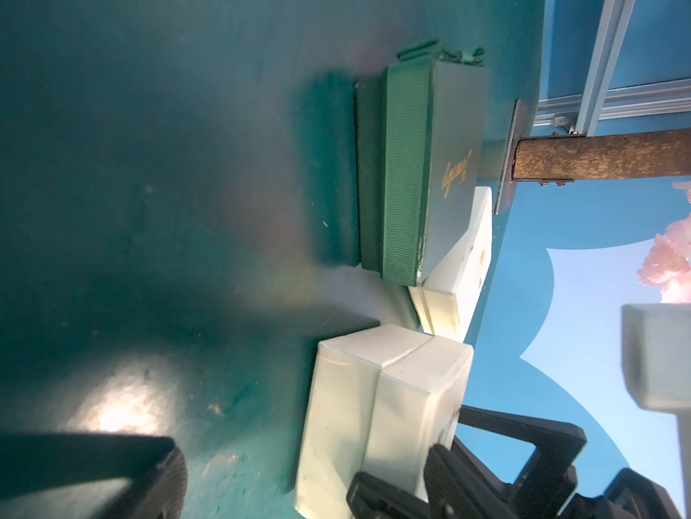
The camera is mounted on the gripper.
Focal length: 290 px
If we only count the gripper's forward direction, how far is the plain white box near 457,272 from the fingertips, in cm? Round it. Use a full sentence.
The fingertips would come level with the plain white box near 457,272 after a forward move of 11 cm.
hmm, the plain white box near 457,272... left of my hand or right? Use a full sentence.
To bring the tool in line with the plain white box near 457,272, nudge it right.
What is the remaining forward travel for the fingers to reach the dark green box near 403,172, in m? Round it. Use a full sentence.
The axial distance from the jaws to the dark green box near 403,172 is 0.06 m.
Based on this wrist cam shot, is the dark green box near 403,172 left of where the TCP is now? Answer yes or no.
No
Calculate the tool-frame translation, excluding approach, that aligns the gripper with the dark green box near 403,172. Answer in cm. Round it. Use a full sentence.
The sideways and vertical offset from the gripper's axis to the dark green box near 403,172 is 4 cm right and 7 cm up.
